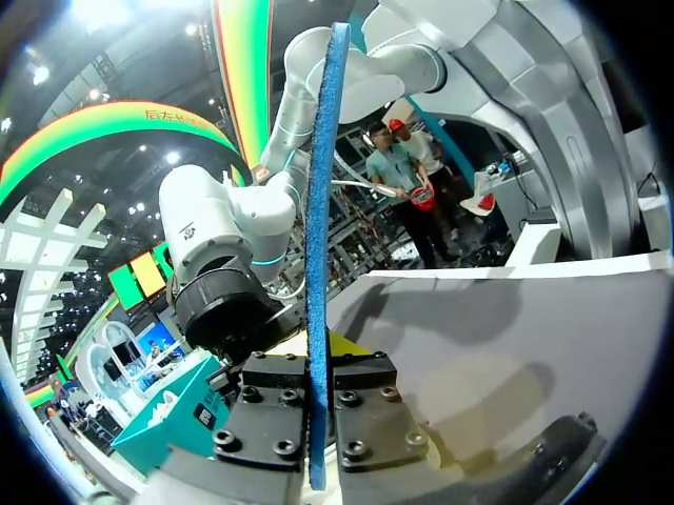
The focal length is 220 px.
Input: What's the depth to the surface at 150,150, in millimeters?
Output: 3312 millimeters
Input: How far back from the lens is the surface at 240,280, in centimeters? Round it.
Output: 15 centimeters
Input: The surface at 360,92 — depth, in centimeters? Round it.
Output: 28 centimeters
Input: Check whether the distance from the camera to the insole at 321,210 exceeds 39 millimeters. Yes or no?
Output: Yes
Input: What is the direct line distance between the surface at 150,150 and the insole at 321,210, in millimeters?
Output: 5548 millimeters
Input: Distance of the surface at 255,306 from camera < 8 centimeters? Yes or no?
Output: No
